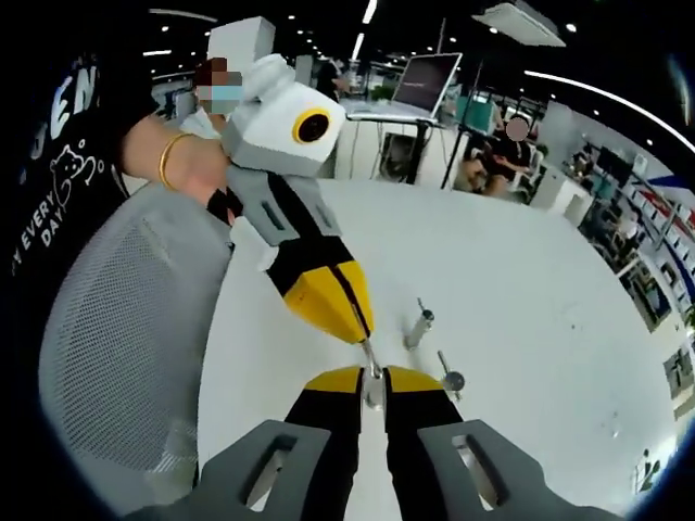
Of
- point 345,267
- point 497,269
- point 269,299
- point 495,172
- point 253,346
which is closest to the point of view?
point 345,267

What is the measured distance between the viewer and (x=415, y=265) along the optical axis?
353mm

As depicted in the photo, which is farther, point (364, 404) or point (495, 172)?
point (495, 172)

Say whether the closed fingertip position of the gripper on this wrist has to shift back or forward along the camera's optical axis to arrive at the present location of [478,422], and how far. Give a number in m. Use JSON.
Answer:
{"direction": "back", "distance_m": 0.075}

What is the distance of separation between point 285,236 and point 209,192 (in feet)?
0.29

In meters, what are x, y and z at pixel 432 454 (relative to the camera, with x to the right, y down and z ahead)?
(0.018, 0.048, 0.042)

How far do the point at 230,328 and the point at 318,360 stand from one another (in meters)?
0.11

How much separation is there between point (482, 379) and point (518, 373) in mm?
62

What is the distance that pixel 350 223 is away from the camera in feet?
1.36

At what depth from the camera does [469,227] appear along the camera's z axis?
0.47 metres

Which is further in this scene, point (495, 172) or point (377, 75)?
point (377, 75)

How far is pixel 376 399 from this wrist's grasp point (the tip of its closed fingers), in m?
0.10

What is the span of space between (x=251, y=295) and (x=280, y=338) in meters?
0.08

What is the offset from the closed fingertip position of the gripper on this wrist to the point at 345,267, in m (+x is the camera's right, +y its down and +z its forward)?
(-0.014, -0.060, 0.017)

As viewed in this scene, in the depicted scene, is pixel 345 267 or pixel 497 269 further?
pixel 497 269

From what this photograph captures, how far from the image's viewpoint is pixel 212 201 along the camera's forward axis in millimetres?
147

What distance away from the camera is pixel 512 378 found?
0.22 metres

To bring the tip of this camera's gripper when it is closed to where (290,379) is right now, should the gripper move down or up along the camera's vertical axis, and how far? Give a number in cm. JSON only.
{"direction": "down", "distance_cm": 5.5}

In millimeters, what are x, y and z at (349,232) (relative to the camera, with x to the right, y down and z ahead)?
(-22, -56, 393)

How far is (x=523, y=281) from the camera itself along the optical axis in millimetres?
360

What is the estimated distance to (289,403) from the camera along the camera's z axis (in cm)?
18.8

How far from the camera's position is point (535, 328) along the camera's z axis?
0.28 metres

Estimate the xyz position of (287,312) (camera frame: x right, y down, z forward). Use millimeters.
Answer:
(-90, 56, 265)

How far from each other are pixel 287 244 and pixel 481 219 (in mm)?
518

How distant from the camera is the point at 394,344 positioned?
0.827 feet

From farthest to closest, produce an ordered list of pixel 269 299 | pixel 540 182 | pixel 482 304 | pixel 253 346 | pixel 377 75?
pixel 377 75 > pixel 540 182 > pixel 482 304 > pixel 269 299 > pixel 253 346

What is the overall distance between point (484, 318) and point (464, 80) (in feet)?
7.10
